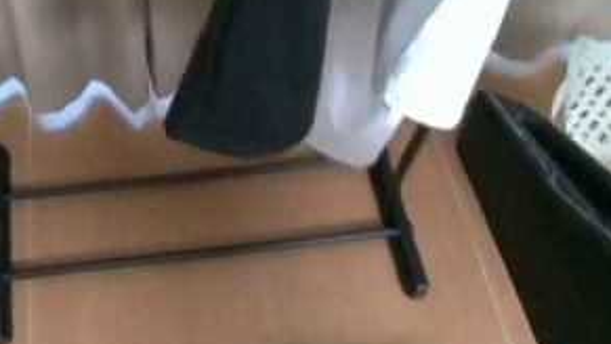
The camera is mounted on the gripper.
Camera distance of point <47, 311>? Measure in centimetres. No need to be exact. 123 centimetres.
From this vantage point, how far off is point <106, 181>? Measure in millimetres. 1364 millimetres.
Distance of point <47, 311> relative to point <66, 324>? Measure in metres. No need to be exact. 0.05 metres.
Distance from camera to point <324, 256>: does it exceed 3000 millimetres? No.
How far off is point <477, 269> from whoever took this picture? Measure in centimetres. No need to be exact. 140 centimetres.
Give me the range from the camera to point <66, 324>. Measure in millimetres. 1226 millimetres.
